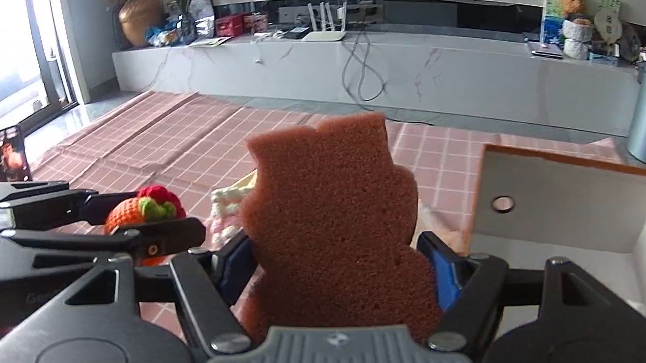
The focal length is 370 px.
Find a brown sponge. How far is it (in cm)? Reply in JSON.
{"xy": [341, 226], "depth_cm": 12.1}
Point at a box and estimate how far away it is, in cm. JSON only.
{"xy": [567, 212], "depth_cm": 33.1}
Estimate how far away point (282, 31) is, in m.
1.91
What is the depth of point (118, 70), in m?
2.31
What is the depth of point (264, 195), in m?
0.13
